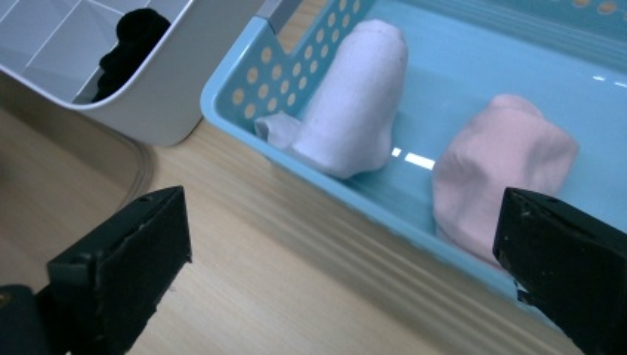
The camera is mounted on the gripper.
Operator: Please report the distance between the lens and the white sock @ (352, 111).
Robot: 6.7 in
Operator: Guess how far the surface at (74, 175) is from the lens.
Robot: 10.8 in
Operator: At what distance from the camera does the pink sock @ (505, 173) appear?
Robot: 6.3 in
Operator: Range to the surface at (429, 161)?
Robot: 8.6 in
